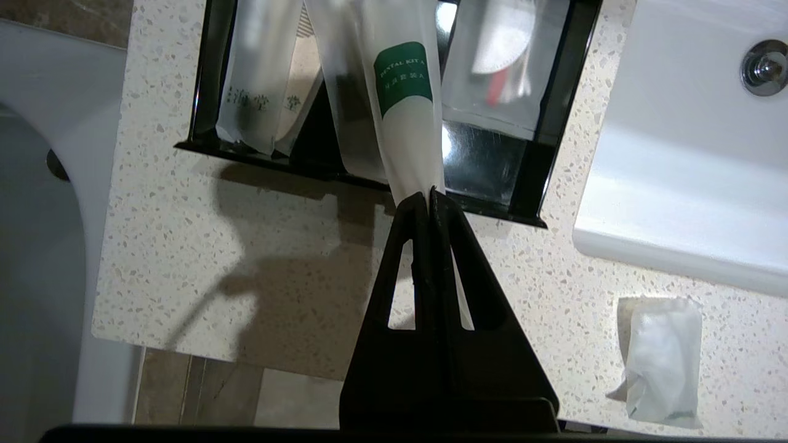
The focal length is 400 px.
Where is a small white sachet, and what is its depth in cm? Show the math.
Location: (662, 357)
Edges: (625, 360), (699, 363)
Size in pixels = √((699 - 625)² + (363 - 360)²) = 74 px
True size ≈ 5.0 cm
Depth = focal length × true size / size in pixels = 400 × 5.0 / 74 = 27.0 cm
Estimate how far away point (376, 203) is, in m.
0.272
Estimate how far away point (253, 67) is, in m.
0.230
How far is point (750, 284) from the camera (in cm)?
30.1
